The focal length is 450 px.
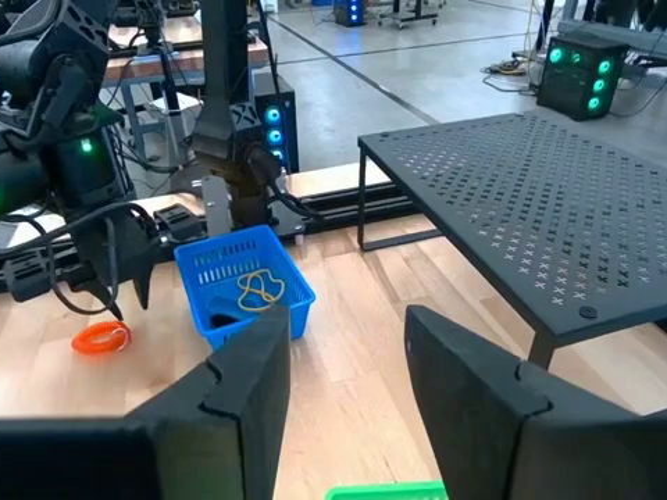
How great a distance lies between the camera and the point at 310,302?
0.429 m

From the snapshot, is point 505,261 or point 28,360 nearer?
point 505,261

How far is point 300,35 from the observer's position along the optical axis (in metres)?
5.303

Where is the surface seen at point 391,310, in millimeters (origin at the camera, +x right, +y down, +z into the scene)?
(62, 66, 498)

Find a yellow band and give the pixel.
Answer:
(261, 289)

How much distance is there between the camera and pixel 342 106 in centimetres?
341.7

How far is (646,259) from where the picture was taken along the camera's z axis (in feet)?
1.017

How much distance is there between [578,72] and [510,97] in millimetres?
511

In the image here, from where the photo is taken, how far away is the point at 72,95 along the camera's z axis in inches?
13.27

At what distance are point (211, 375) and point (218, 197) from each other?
0.507 metres

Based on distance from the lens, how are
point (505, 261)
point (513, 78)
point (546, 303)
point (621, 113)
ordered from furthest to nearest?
point (513, 78) > point (621, 113) > point (505, 261) > point (546, 303)

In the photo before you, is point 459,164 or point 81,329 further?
point 81,329

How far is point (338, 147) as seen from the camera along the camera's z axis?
2.801 metres

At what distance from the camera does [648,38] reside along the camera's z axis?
278.1cm

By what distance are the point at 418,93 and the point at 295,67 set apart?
1424 mm

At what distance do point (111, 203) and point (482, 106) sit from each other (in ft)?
10.842

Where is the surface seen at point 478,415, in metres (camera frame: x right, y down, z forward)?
(0.023, 0.026, 0.073)

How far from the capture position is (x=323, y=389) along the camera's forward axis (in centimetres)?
41.5
